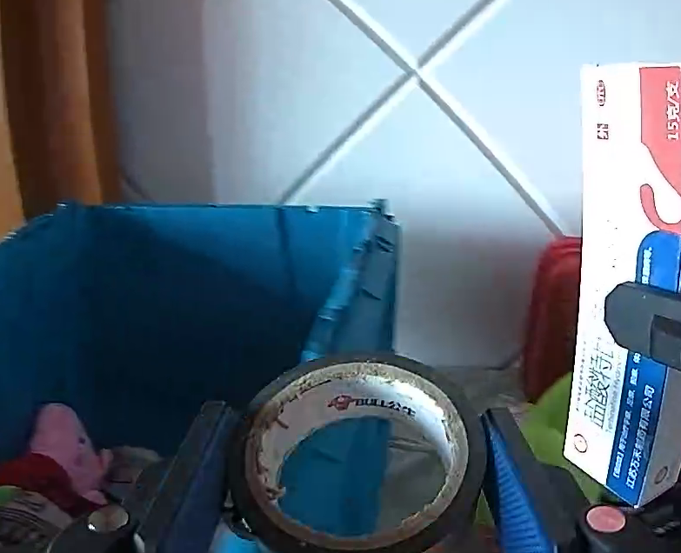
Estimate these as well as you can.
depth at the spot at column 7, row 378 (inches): 19
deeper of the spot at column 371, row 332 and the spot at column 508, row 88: spot at column 508, row 88
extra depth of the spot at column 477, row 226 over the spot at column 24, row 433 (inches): 9
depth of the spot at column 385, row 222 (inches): 21
